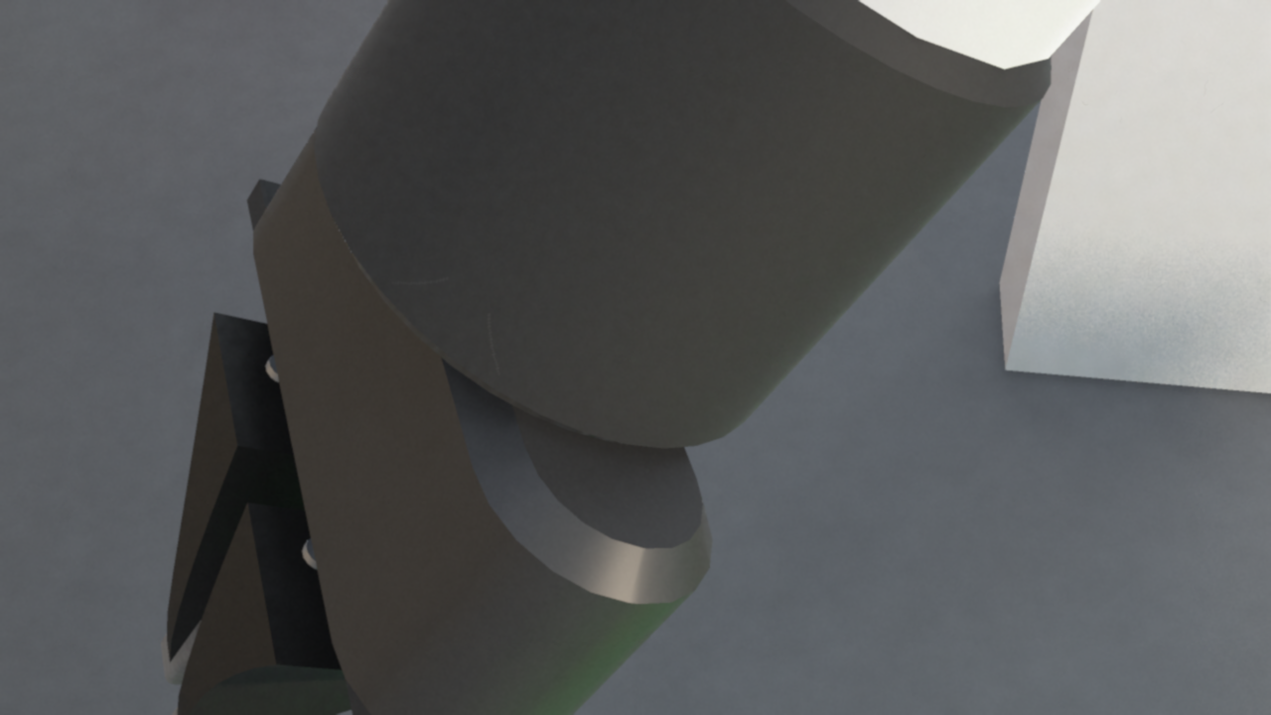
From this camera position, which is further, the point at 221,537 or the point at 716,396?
the point at 221,537

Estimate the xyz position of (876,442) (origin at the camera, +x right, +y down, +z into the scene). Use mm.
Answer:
(277, 98, 1910)

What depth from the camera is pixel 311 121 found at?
2324 millimetres

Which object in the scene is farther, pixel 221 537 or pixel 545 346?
pixel 221 537

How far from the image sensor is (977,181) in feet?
7.38

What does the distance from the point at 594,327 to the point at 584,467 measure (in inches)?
0.78

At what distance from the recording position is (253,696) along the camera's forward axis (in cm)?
25.1

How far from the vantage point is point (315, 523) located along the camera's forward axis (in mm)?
220

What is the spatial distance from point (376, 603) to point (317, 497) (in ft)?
0.08

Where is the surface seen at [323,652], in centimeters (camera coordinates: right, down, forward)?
(-4.2, 4.0, 22.2)

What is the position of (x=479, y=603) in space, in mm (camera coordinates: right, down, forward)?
(-18, 29, 192)

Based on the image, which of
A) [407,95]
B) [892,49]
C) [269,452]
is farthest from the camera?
[269,452]

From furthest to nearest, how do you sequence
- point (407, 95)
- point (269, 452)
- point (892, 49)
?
point (269, 452) → point (407, 95) → point (892, 49)

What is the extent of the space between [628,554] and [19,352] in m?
1.95

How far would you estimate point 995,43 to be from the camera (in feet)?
0.56

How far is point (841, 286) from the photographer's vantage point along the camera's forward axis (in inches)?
7.49

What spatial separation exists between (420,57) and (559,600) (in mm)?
63

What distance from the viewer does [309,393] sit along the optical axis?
229 millimetres

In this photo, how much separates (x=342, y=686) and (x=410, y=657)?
0.05 metres

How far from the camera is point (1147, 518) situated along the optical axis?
183.5 cm

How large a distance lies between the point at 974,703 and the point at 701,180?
157.0 centimetres

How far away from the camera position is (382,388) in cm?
21.2

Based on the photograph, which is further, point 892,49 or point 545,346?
point 545,346
